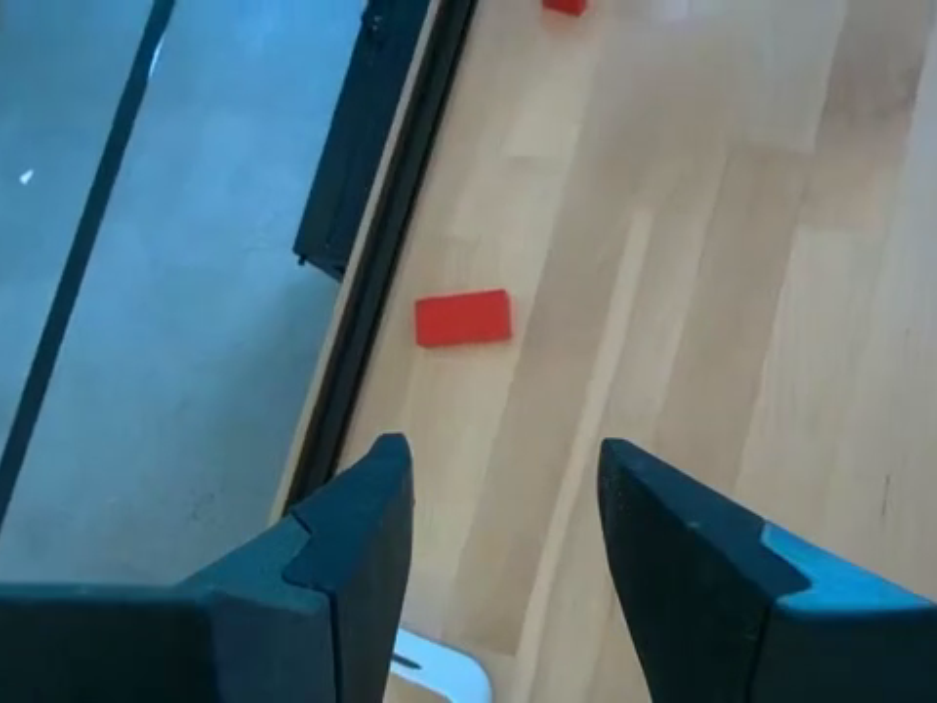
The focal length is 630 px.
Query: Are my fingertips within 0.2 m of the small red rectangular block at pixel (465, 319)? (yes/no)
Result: no
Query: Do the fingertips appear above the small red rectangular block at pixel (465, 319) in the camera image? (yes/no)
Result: no
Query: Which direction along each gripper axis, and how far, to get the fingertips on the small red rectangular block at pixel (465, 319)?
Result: left by 0.002 m, down by 0.059 m and forward by 0.294 m
